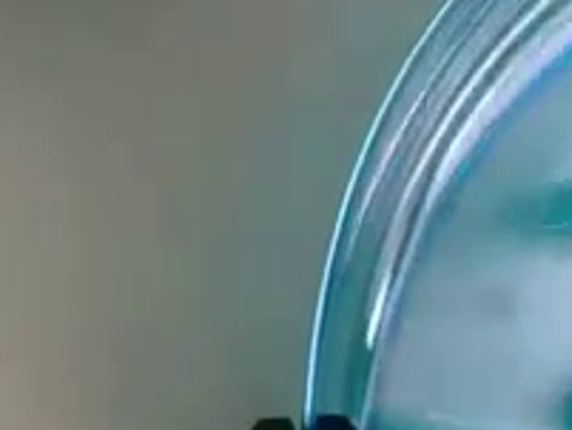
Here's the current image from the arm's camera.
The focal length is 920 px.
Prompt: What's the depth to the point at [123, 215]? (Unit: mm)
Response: around 103 mm

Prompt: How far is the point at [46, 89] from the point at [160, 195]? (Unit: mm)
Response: around 17 mm

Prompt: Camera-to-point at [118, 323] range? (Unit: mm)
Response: around 106 mm

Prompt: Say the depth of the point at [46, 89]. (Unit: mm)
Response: around 97 mm

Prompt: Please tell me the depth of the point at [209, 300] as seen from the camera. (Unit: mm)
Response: around 109 mm

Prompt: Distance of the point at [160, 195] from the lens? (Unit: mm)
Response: around 104 mm

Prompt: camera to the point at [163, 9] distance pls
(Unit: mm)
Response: around 99 mm

